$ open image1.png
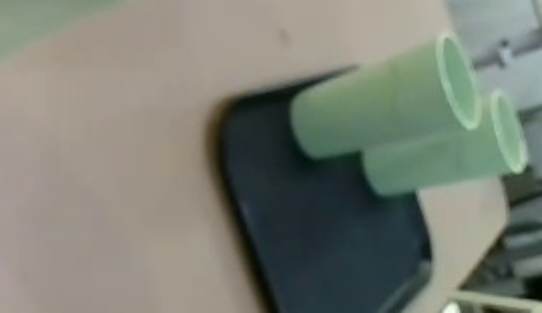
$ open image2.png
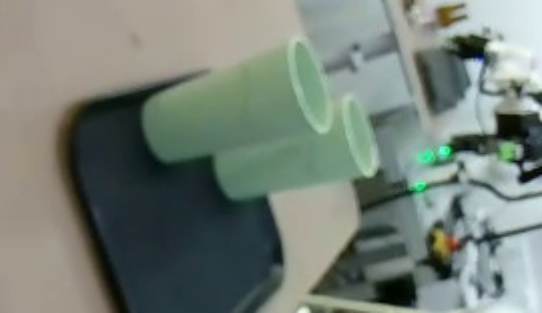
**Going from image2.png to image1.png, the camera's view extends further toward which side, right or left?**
Left.

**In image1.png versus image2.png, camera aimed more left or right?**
Left.

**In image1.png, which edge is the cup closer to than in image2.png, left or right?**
Right.

